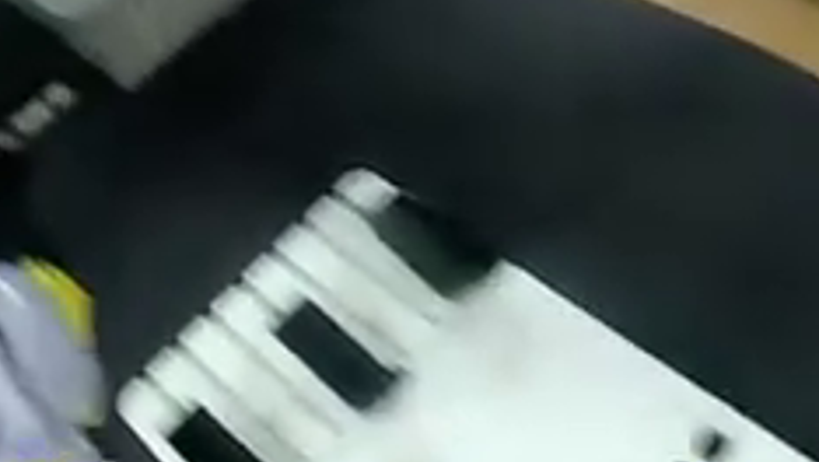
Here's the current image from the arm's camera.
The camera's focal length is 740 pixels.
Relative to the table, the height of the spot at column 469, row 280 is 2.2 centimetres.
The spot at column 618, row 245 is 0.0 centimetres above the table.
